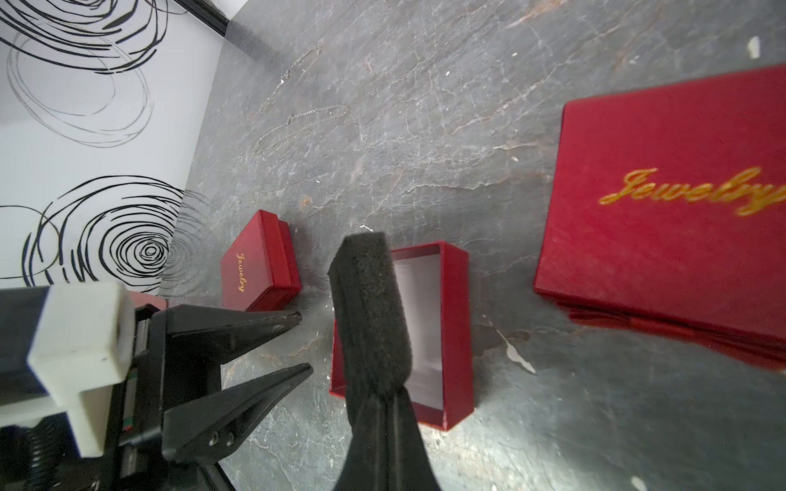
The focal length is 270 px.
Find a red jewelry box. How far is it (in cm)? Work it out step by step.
Position in the image: (664, 253)
Edges: (660, 87), (660, 333)
Apparent size = 333 - 87 = 246 px
Real size ≈ 8.7 cm
Distance = focal length * real size / apparent size = 270 * 8.7 / 246 = 9.5 cm
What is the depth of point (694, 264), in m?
0.09
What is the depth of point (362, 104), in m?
0.26
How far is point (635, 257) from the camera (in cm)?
10.1
